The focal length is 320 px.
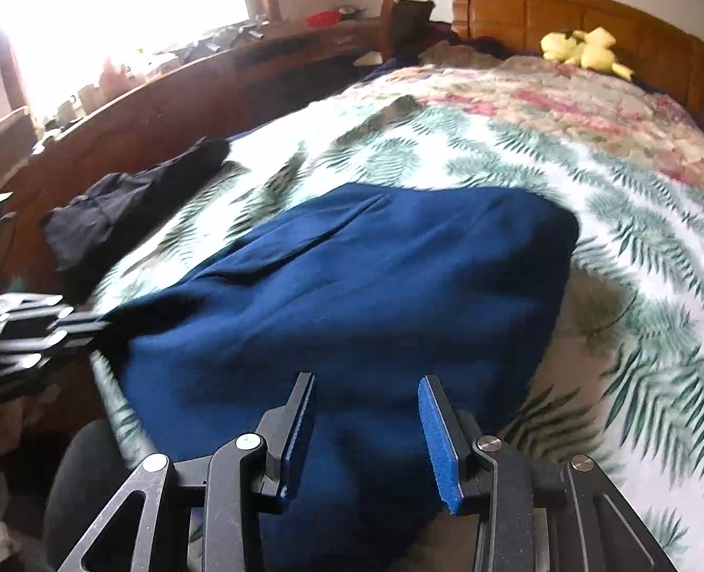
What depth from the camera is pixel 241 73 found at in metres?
1.044

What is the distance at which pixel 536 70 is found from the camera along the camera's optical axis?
969 millimetres

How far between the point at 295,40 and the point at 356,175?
1.297 metres

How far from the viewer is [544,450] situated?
0.484ft

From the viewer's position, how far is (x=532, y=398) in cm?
17.4

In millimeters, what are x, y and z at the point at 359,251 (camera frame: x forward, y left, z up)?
(209, -5, 23)

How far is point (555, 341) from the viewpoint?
0.666 ft

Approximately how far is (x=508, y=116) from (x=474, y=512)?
729 millimetres

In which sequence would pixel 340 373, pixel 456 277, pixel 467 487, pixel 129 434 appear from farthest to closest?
pixel 129 434 > pixel 456 277 > pixel 340 373 > pixel 467 487

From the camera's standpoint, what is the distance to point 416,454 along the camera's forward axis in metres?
0.119

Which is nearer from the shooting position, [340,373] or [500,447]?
[500,447]

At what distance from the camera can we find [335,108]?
70.7 centimetres

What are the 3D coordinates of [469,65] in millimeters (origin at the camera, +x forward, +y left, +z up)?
(1057, -483, 953)

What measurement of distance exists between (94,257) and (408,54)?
1.373 metres

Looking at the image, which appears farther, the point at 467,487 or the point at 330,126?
the point at 330,126

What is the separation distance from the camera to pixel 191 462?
6.7 cm

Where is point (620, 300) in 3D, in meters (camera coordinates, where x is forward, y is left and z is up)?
(0.214, -0.243, -0.010)

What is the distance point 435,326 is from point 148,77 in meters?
1.412

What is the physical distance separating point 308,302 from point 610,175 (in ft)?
1.710

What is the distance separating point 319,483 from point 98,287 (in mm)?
414

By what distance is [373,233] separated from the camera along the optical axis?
0.223 m

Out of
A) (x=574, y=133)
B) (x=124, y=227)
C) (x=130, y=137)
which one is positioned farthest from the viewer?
(x=130, y=137)
